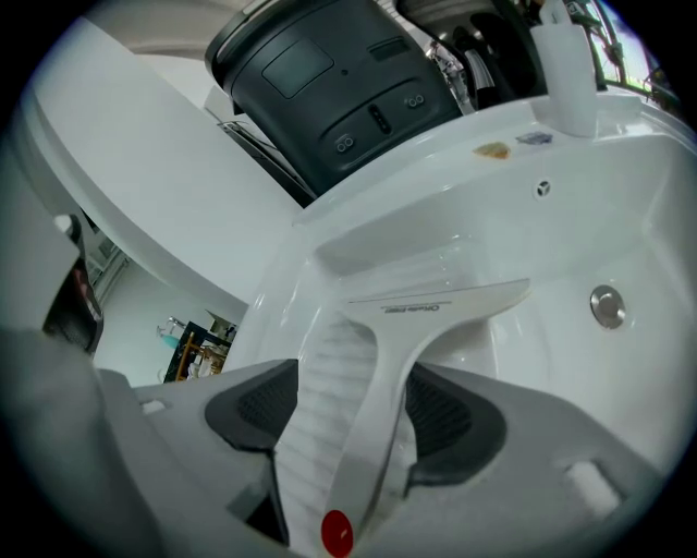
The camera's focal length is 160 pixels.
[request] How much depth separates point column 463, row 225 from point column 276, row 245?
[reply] It's 0.117 metres deeper.
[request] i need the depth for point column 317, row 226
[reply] Roughly 0.247 metres from the viewpoint.
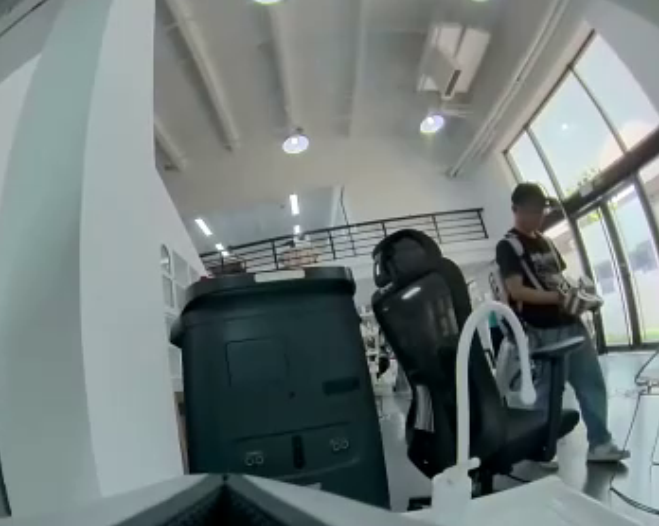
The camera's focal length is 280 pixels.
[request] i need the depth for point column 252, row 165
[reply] Roughly 5.950 metres from the viewpoint.
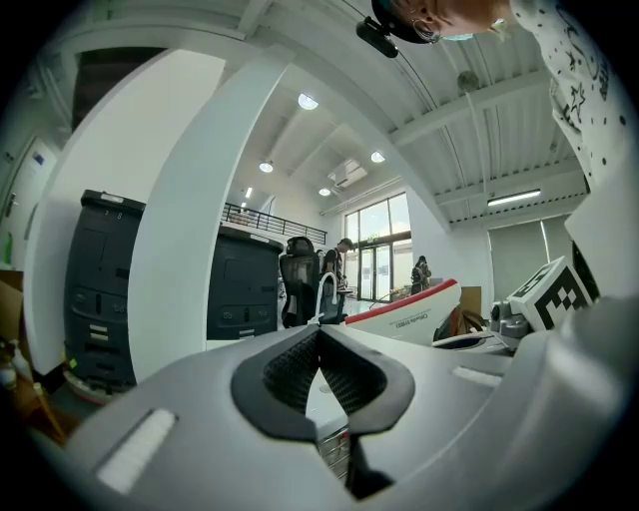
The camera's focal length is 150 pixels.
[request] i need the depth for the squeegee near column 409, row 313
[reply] Roughly 0.156 metres from the viewpoint.
